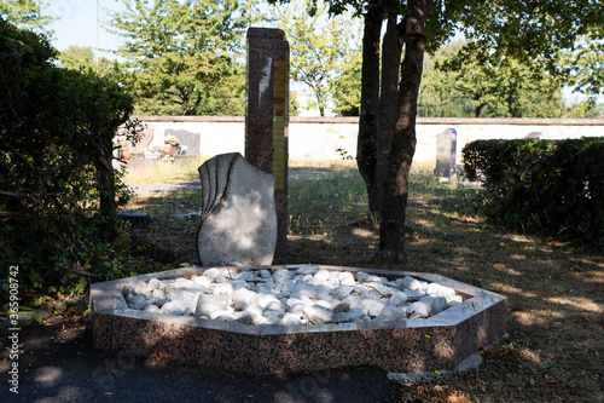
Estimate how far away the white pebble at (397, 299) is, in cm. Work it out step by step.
Endpoints: (389, 298), (407, 298)
True size ~ 14.5 cm
Size in pixels = 407 - 389 = 18 px
Focal length ~ 510 px
Depth = focal length * true size / size in pixels = 510 * 14.5 / 18 = 410.8 cm
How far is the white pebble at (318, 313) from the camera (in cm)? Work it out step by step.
Endpoints: (304, 313), (333, 313)
True size ~ 20.5 cm
Size in pixels = 333 - 304 = 29 px
Depth = focal length * true size / size in pixels = 510 * 20.5 / 29 = 360.5 cm
